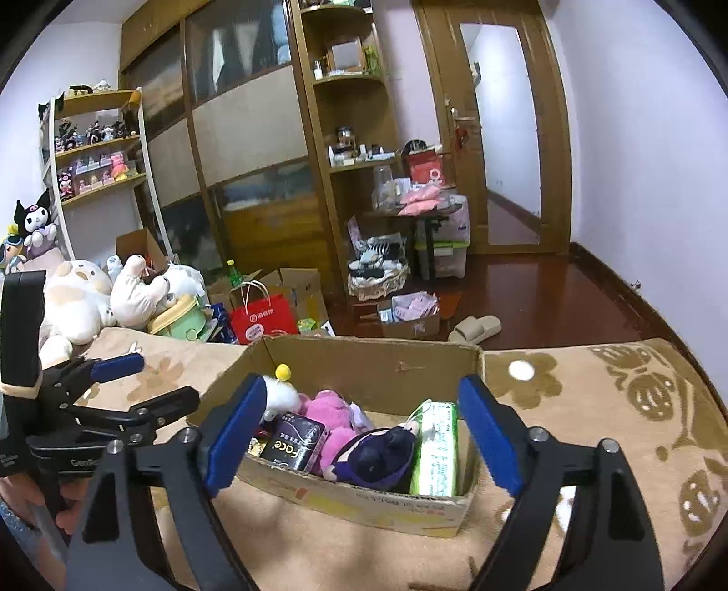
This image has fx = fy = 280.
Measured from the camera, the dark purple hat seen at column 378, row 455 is 13 cm away.
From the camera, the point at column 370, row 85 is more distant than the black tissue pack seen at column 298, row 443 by 87 cm.
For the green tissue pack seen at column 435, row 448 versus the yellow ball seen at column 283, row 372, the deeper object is the yellow ball.
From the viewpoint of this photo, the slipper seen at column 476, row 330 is 100 cm away.
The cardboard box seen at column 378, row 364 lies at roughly 28 cm from the camera.
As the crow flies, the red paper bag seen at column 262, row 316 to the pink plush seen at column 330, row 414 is 79 cm.
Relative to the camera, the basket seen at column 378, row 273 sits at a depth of 125 cm.
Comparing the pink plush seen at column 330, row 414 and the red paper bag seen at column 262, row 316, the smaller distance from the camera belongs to the pink plush.
